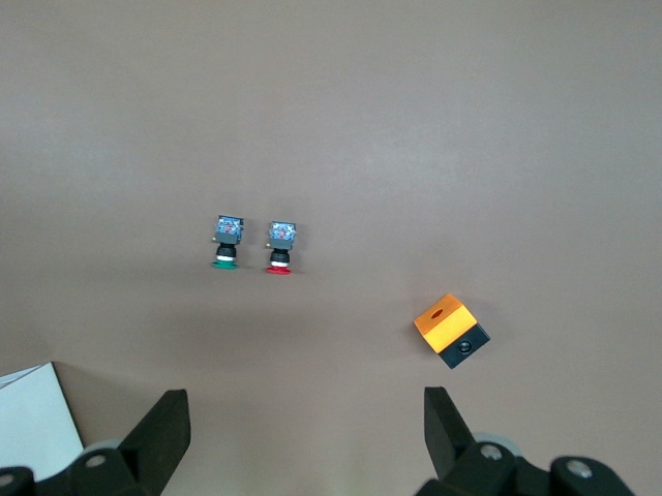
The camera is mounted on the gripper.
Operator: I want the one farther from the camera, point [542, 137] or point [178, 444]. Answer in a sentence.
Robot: It's point [542, 137].
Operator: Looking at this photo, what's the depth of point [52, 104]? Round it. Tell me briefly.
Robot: About 24 in.
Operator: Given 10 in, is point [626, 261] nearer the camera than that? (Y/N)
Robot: N
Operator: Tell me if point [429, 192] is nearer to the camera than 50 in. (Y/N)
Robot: Y
